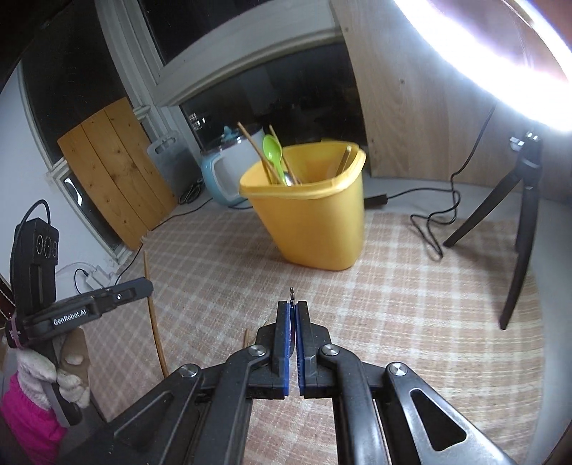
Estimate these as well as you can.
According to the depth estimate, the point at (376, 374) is 68 mm from the camera.
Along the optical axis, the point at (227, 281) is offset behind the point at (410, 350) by 158 mm.
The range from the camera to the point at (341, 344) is 222 mm.
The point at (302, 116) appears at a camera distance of 511 mm.
